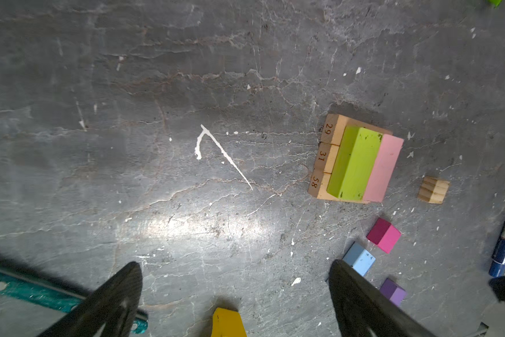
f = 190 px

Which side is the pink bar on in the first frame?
right
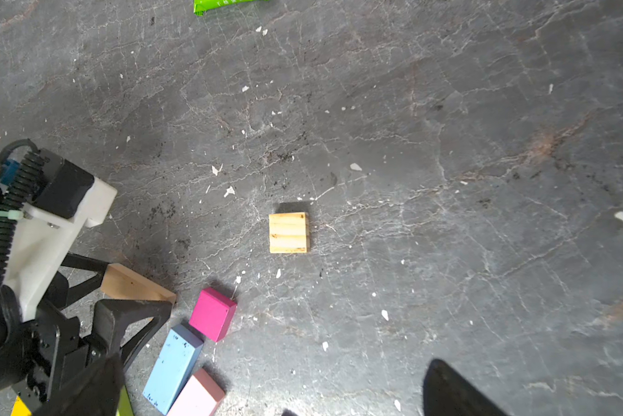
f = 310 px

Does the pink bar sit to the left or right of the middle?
left
